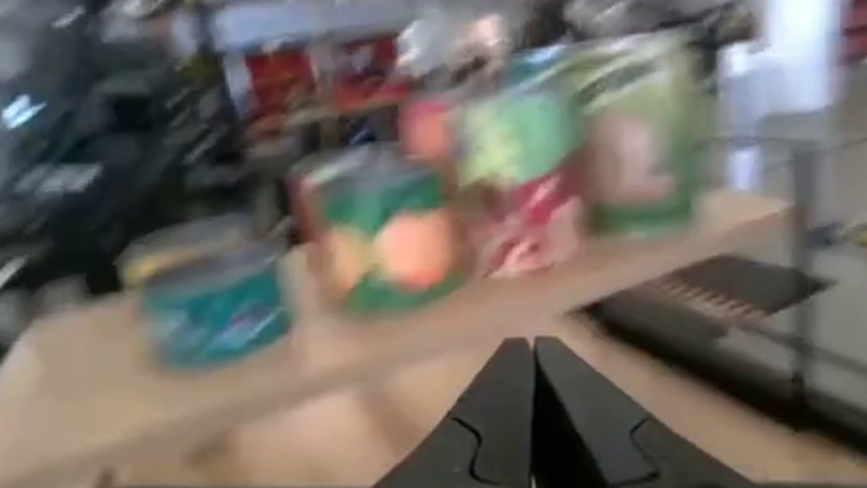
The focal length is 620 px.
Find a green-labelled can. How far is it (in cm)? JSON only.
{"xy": [216, 313], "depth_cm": 26.6}
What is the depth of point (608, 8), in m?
4.410
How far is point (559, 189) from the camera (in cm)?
30.8
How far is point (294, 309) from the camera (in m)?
0.321
